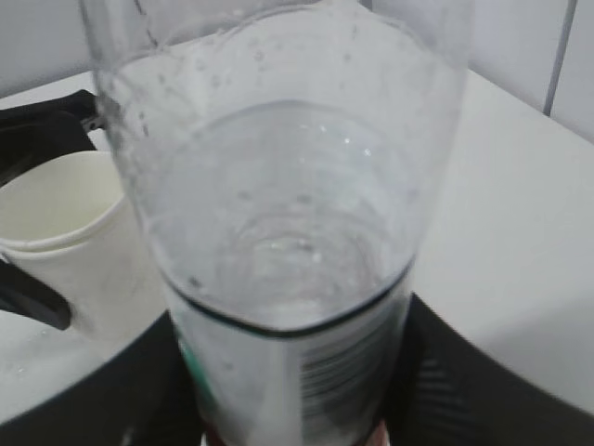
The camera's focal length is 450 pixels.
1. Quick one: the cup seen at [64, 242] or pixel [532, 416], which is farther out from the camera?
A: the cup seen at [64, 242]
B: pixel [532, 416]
A
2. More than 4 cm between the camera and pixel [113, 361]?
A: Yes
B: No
A
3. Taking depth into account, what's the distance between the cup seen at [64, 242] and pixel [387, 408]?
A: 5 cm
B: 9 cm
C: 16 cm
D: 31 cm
C
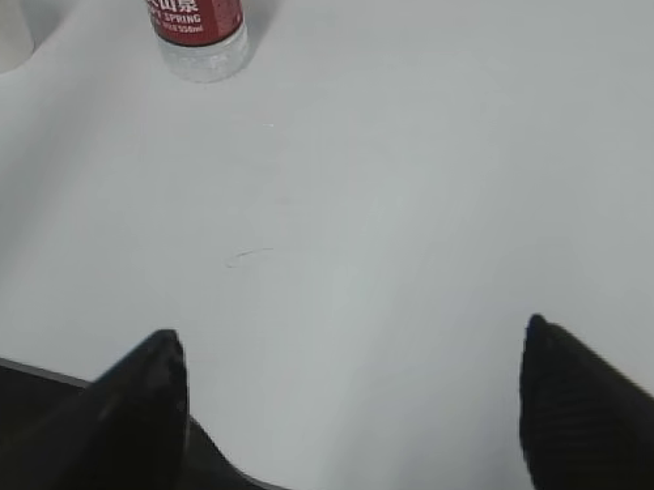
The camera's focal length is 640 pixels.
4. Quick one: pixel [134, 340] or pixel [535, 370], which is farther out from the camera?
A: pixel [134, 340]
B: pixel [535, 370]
A
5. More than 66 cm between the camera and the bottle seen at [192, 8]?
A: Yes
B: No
B
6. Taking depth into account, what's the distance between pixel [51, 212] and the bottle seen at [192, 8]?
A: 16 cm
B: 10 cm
A
